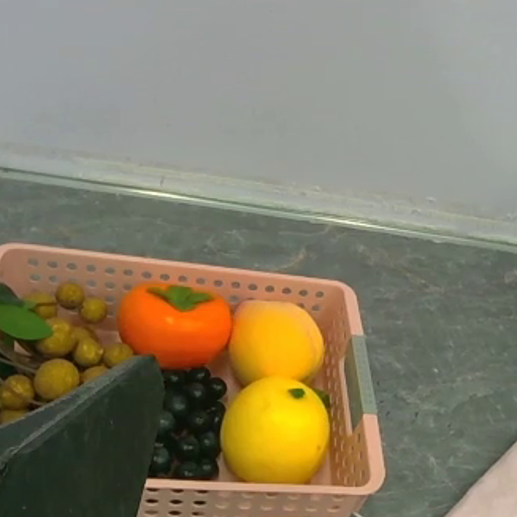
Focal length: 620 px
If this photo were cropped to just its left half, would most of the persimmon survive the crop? yes
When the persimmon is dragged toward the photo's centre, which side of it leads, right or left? right
